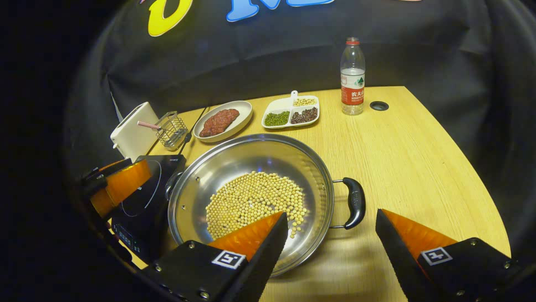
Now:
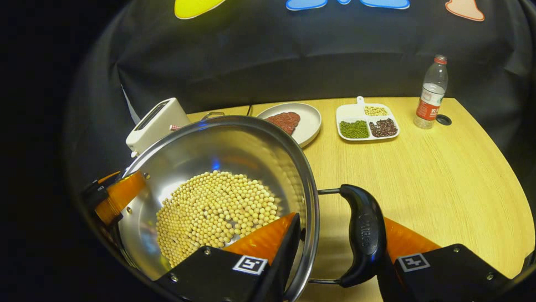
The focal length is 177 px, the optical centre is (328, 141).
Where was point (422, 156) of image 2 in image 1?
[337, 140]
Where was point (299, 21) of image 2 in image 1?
[238, 30]
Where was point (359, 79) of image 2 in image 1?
[296, 74]
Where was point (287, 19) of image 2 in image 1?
[229, 29]
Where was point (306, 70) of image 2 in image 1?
[247, 72]
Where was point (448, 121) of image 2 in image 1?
[385, 107]
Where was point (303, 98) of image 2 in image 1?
[251, 97]
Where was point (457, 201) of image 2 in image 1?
[369, 186]
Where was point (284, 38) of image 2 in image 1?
[227, 45]
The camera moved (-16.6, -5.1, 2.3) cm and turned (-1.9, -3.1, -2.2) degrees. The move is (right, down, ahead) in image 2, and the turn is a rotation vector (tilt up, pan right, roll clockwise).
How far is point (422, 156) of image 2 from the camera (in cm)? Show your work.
Same point in image 1: (337, 140)
Lens distortion: too large to triangulate
Estimated depth ≈ 34.9 cm
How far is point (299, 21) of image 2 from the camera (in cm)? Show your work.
Same point in image 1: (238, 30)
Lens distortion: too large to triangulate
Estimated depth ≈ 36.8 cm
